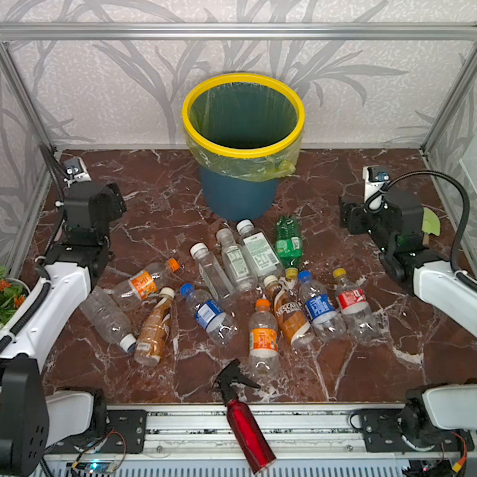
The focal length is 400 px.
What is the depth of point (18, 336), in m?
0.460
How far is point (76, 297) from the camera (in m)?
0.569
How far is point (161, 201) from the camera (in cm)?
111.6
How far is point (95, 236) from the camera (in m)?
0.651
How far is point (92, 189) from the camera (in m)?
0.658
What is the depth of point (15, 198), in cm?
110.8
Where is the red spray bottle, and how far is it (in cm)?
(244, 428), 72.9 cm
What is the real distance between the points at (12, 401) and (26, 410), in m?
0.017
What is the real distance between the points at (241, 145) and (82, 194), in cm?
33.8
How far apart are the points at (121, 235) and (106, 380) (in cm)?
35.5
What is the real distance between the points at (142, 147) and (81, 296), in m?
0.736
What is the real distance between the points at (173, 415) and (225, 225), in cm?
45.3
